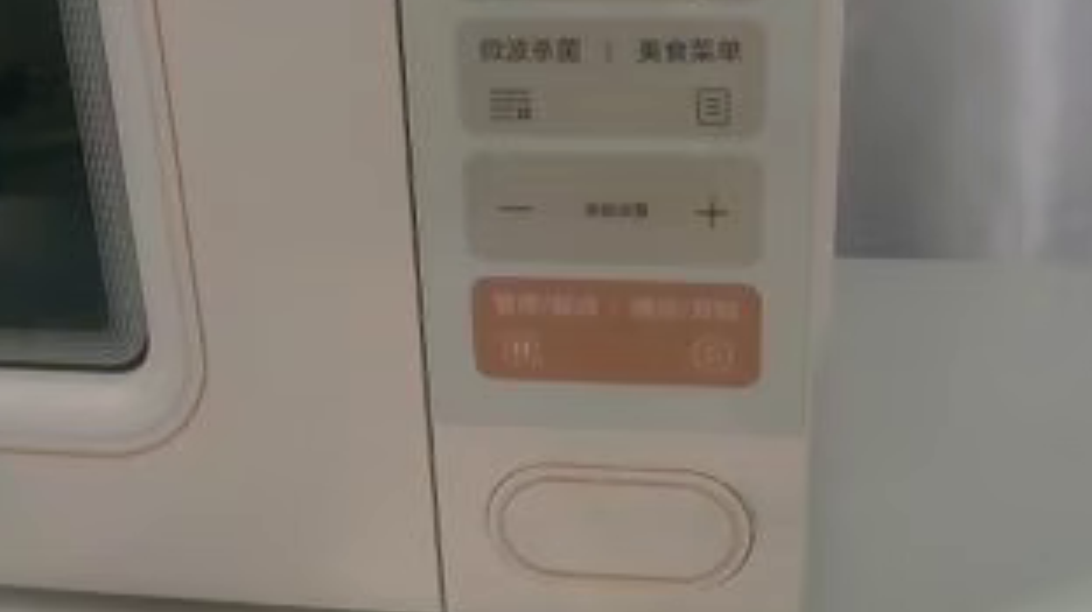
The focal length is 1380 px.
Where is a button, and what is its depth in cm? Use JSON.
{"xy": [579, 522], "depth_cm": 29.9}
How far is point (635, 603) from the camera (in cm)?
30.6
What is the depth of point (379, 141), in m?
0.27
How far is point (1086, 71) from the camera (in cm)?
58.6
